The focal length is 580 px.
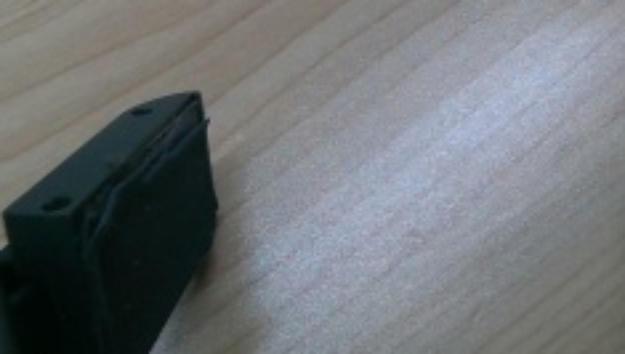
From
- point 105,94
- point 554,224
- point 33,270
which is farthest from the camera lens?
point 105,94

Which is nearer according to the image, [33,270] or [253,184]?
[33,270]

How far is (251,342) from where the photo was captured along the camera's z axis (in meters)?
0.101

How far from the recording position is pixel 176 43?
0.123 m

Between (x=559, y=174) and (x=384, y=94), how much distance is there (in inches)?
1.46

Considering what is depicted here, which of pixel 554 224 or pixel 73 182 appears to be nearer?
pixel 73 182

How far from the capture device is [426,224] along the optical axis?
0.339ft

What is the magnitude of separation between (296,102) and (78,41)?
0.048m

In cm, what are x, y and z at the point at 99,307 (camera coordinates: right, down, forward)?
(-2.4, 1.5, 7.2)

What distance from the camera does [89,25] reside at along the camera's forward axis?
0.127m

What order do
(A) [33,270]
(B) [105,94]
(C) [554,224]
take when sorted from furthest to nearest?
(B) [105,94] > (C) [554,224] > (A) [33,270]

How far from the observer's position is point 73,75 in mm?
123

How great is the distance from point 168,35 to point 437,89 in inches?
2.23

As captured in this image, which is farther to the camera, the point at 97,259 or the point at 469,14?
the point at 469,14

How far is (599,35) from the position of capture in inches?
4.39

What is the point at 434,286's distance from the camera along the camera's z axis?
10.0 cm

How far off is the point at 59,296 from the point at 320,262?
44 millimetres

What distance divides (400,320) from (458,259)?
0.015 metres

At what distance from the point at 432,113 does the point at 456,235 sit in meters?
0.025

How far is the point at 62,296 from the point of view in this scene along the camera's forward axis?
0.072 metres

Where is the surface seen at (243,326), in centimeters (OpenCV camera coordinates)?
(-1.1, 2.5, 10.2)

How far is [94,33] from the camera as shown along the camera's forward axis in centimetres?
12.6

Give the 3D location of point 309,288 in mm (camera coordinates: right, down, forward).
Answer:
(0, 19, 102)
